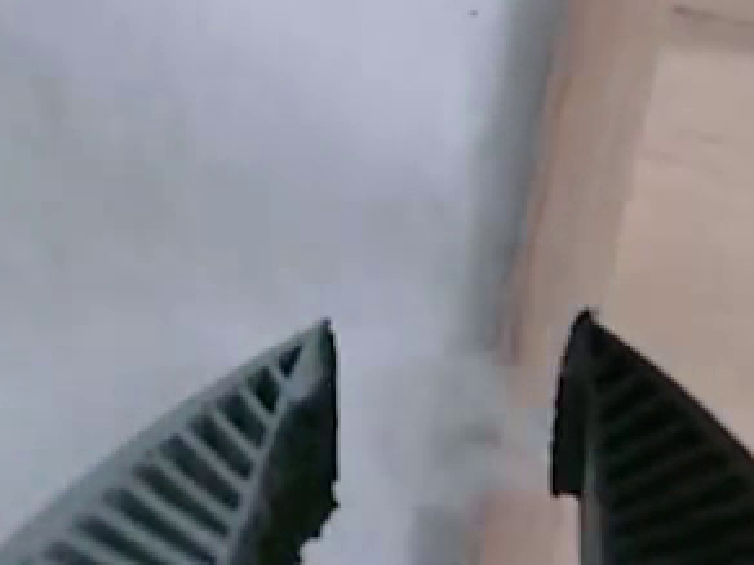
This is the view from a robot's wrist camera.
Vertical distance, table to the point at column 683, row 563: 5.0 cm
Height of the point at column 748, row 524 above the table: 4.6 cm
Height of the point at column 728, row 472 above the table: 4.1 cm
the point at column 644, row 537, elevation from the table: 4.7 cm
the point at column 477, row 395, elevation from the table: 0.0 cm
